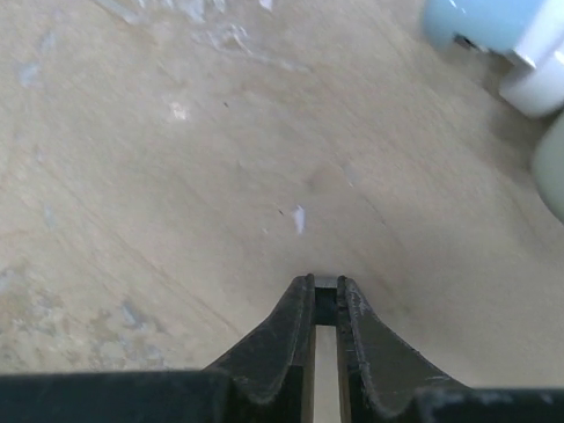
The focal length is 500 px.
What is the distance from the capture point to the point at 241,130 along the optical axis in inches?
5.65

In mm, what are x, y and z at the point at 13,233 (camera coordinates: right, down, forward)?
(-88, 7, 173)

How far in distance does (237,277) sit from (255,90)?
0.06 metres

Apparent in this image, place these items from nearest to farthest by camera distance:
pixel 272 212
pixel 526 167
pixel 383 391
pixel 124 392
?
pixel 124 392 → pixel 383 391 → pixel 526 167 → pixel 272 212

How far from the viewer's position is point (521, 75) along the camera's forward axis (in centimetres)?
10.1

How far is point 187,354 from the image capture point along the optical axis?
0.17 metres

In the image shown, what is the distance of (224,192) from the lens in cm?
15.1

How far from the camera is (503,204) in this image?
132 mm

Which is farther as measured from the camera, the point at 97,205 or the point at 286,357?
the point at 97,205

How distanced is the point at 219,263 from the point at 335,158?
0.163 ft

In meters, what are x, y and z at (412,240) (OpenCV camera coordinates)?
(0.038, 0.008, 0.141)

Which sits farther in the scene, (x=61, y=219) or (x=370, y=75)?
(x=61, y=219)

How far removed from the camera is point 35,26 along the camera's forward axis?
149 mm

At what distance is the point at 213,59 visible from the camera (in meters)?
0.14

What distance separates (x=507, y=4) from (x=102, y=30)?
0.348 ft

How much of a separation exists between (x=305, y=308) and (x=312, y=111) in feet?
0.18

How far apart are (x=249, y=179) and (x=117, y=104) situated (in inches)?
1.71

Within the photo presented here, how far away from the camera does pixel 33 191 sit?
16.7 centimetres

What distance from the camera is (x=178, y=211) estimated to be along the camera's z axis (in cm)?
15.6

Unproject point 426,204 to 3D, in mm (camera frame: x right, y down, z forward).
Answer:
(40, -2, 137)

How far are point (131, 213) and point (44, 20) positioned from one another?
0.193 ft

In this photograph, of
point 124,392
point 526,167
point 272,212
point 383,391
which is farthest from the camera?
point 272,212
